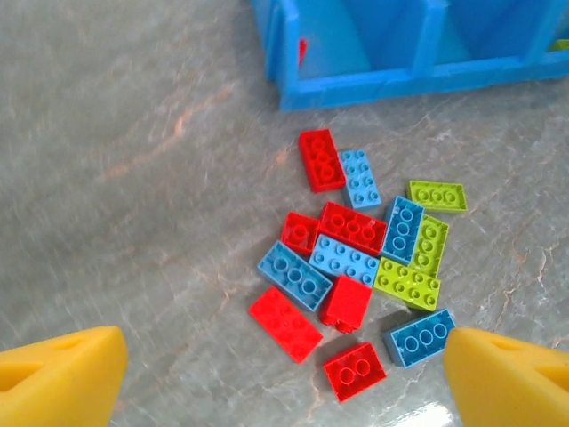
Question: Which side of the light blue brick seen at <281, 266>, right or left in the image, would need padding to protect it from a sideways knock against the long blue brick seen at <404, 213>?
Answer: right

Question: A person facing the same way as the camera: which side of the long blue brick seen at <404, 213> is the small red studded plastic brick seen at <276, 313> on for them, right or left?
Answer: left

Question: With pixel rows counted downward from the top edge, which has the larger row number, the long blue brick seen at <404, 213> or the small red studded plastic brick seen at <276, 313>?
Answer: the small red studded plastic brick

